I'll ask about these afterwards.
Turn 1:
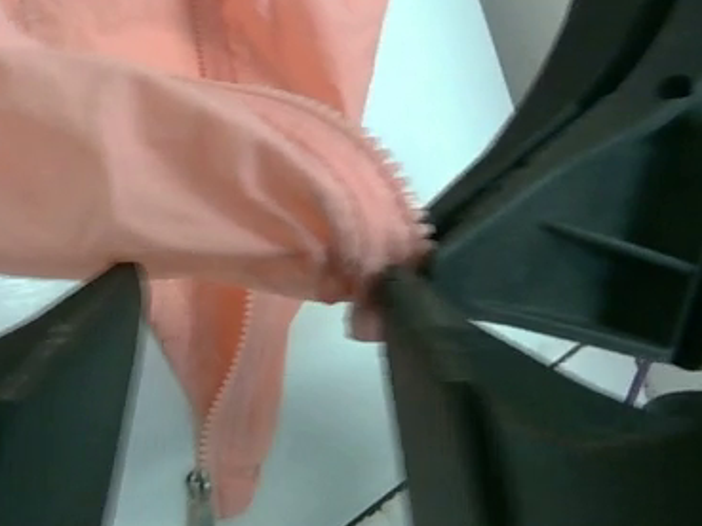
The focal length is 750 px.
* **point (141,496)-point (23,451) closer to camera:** Point (23,451)
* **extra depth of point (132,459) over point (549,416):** 20.1 cm
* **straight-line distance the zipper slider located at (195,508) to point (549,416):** 24.6 cm
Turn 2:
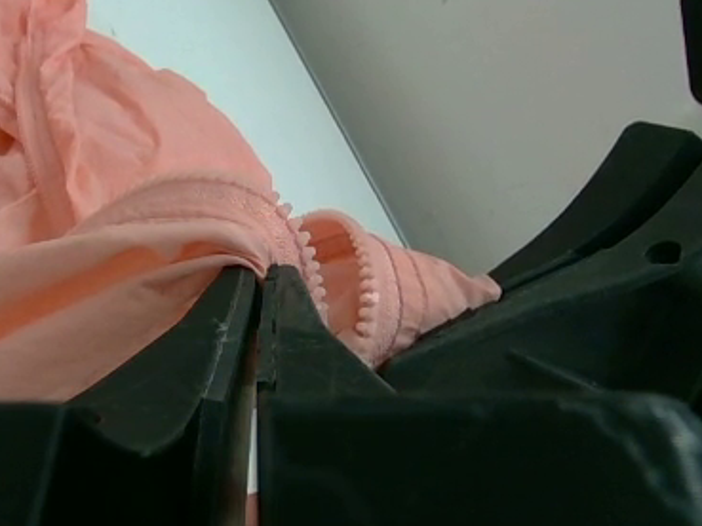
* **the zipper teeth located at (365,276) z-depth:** 17.4 cm
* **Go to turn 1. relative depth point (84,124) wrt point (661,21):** -6.2 cm
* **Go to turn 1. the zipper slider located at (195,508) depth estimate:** 29.2 cm
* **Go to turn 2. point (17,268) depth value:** 15.0 cm
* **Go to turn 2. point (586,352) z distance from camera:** 19.0 cm
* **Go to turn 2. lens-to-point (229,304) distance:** 11.6 cm
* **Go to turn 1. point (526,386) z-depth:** 8.6 cm
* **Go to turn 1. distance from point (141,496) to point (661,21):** 23.0 cm
